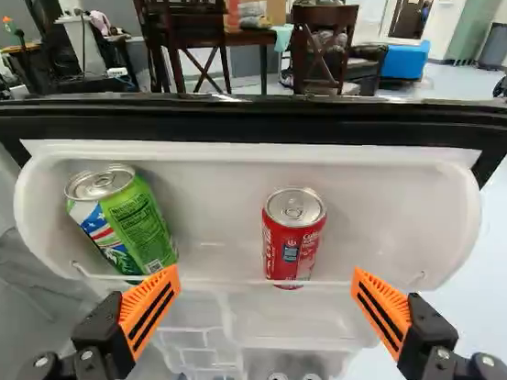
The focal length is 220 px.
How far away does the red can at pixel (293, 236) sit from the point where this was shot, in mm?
roughly 180 mm
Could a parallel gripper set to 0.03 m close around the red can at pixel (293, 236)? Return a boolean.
false
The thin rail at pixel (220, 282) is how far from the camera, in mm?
roughly 225 mm
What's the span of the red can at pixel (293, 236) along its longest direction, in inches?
roughly 4 in
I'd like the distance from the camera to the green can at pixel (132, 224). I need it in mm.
roughly 190 mm
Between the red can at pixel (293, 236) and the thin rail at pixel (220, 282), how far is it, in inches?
roughly 4 in
